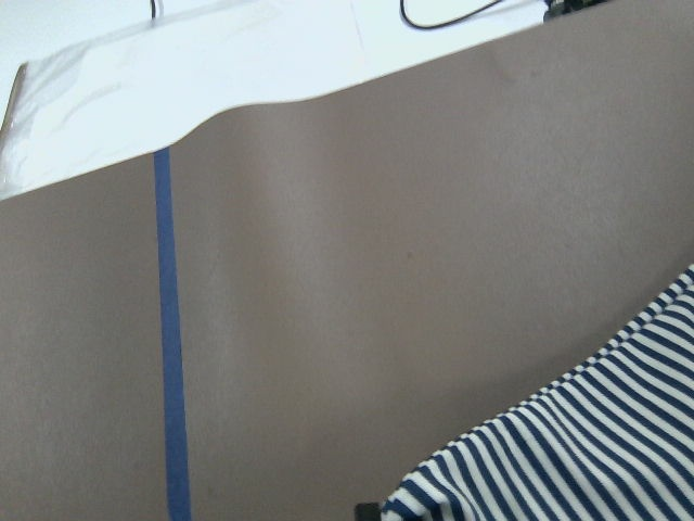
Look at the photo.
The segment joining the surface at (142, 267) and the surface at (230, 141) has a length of 9.6 centimetres.
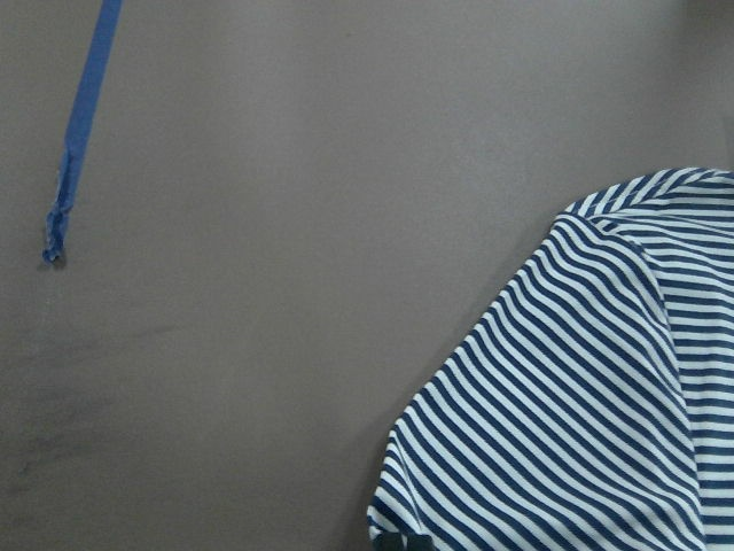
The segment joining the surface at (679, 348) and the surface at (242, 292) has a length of 18.2 centimetres.
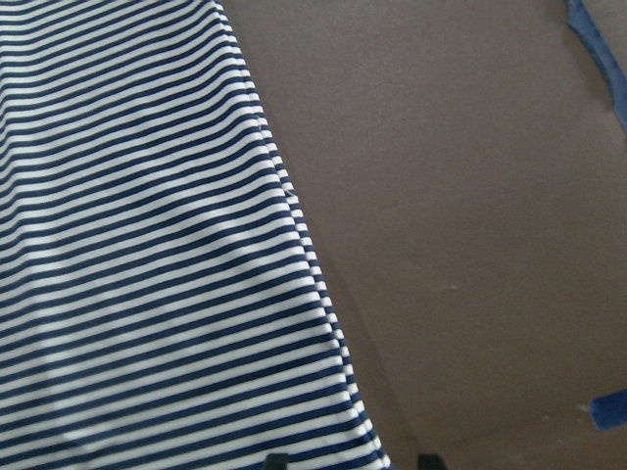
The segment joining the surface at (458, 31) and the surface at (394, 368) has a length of 14.2 centimetres.
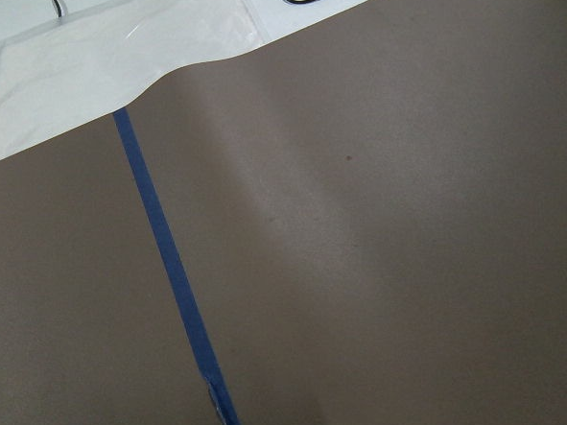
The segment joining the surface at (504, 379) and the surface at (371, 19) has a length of 25.1 centimetres.
